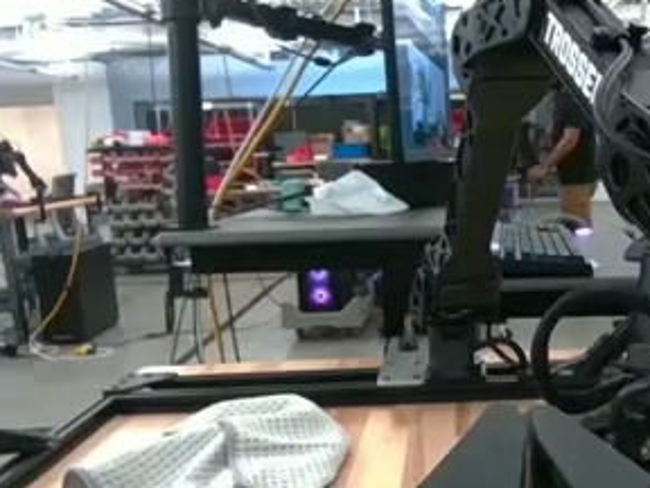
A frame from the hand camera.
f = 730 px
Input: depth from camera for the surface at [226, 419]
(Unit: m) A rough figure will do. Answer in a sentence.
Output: The distance from the camera to the surface at [226, 419] is 0.65 m.
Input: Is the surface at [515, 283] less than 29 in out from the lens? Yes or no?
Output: No.
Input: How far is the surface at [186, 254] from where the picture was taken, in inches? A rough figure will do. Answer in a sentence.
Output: Relative to the camera, the surface at [186, 254] sits at a depth of 48 in.
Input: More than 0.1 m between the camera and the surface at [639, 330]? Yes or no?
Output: Yes.
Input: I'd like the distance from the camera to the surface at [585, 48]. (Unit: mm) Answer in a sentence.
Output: Measured from the camera, the surface at [585, 48] is 418 mm away.
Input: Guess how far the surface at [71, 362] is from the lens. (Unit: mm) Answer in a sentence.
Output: The surface at [71, 362] is at a depth of 3816 mm.
